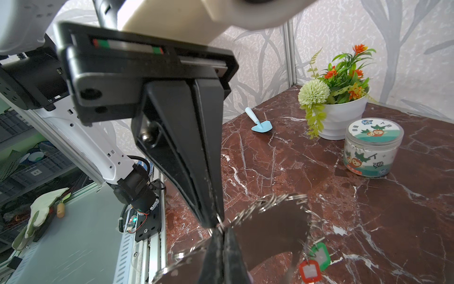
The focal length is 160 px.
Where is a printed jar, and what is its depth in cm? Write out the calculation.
Position in the image: (373, 147)
Endpoints: (363, 175), (378, 118)
Apparent span = sqrt((378 - 363)^2 + (175 - 118)^2) = 59 px
Actual span: about 11.6 cm
Distance from the camera = focal length * actual span / apparent span = 160 * 11.6 / 59 = 31.5 cm
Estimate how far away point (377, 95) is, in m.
0.516
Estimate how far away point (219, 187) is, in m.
0.094
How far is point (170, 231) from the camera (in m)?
0.411
